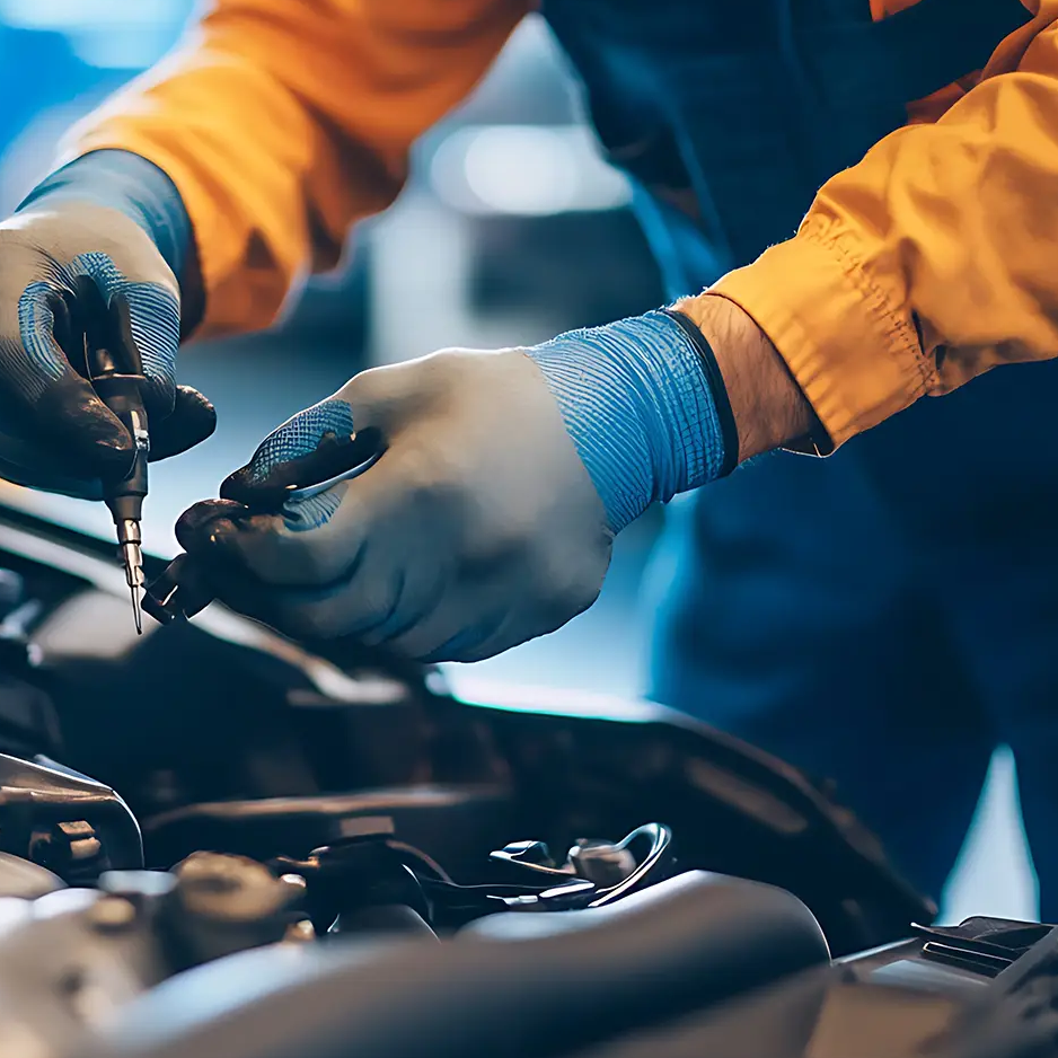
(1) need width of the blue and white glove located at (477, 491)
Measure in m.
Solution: About 0.109 m.
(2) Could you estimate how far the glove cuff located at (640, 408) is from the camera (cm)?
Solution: About 81.1 cm.
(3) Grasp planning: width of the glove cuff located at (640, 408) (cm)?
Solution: About 7.0 cm.
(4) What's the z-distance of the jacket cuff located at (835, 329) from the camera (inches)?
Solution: About 31.5 in.
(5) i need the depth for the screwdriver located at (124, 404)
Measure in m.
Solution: About 0.861 m.
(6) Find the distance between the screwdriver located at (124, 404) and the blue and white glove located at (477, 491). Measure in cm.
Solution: About 15.7 cm.
